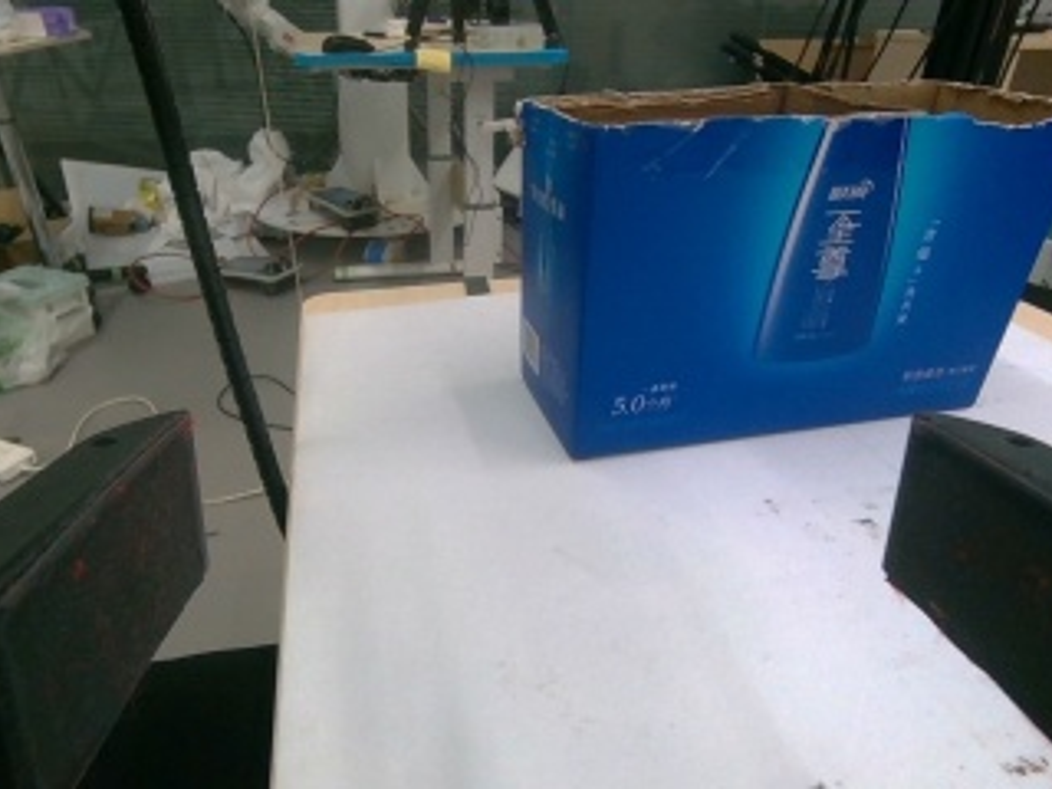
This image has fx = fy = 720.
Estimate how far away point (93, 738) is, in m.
0.069
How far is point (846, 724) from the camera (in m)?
0.242
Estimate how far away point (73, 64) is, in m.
2.884
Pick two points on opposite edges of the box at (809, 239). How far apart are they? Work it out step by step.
Real size ≈ 20.3 cm
Endpoints: (801, 87), (819, 425)
Size in the image = √((819 - 801)² + (425 - 87)²) = 338 px
